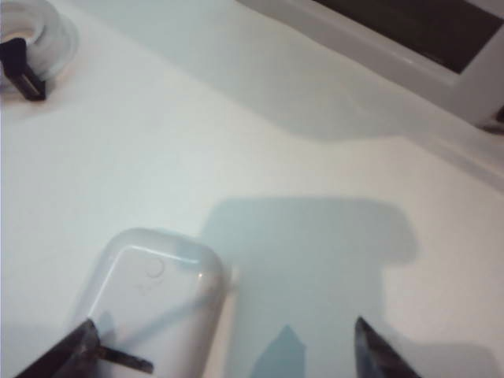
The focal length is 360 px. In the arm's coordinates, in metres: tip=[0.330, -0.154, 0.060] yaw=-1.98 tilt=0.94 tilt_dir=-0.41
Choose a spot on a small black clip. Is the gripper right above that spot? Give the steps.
Small black clip: at (18, 71)
Going straight down, the gripper lands at: (231, 338)
Error right in the image ≈ -0.089 m
Error up in the image ≈ 0.098 m
Image right, in the arm's axes = (cos(yaw), sin(yaw)) = (cos(-1.98), sin(-1.98)) = (-0.398, -0.917)
Image up, in the arm's axes = (-sin(yaw), cos(yaw)) = (0.917, -0.398)
Move = error right × image right + error up × image up = -0.089 × (-0.398, -0.917) + 0.098 × (0.917, -0.398) = (0.125, 0.043) m
Goal = tip + move = (0.330, -0.154) + (0.125, 0.043) = (0.455, -0.111) m
Distance to move = √(0.125² + 0.043²) = 0.132 m
Lined up (within 0.02 m)? 0.132 ≥ 0.02, so no
